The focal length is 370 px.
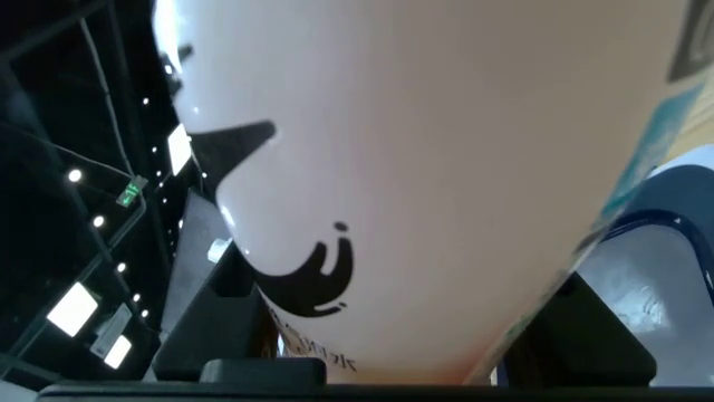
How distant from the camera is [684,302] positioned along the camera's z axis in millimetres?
89

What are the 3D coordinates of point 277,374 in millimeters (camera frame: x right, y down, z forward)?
(-13, 29, 61)

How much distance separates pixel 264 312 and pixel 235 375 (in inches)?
0.75

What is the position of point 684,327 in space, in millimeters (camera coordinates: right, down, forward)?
(79, 31, 87)

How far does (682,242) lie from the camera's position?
9.4 cm

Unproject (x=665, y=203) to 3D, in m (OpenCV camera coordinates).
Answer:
(0.086, 0.001, 0.101)

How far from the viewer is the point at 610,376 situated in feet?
0.208

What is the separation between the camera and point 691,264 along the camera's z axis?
0.295 feet

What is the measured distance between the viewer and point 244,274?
0.088m

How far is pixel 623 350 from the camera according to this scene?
0.067 metres

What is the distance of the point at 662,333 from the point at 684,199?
0.035 metres

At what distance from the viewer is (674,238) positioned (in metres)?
0.096

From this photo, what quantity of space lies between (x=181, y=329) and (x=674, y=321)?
0.376ft

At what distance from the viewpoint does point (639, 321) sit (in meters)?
0.098

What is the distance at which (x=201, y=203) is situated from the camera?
0.686 m
